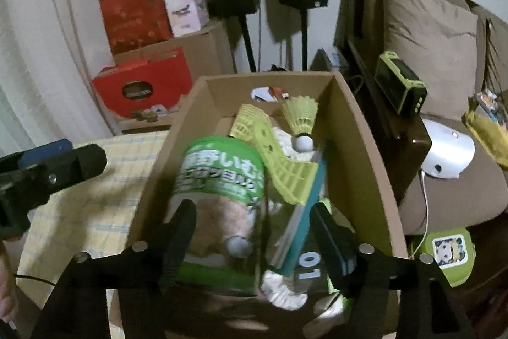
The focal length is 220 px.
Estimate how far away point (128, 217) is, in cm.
27.6
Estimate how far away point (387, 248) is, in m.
0.141
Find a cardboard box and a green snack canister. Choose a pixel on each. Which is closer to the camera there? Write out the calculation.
Cardboard box: pixel (186, 7), depth ≈ 53.5 cm
Green snack canister: pixel (222, 171), depth ≈ 19.5 cm
Compare the depths: 19.5 < 53.5
Closer to the camera: green snack canister
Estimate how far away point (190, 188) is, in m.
0.184
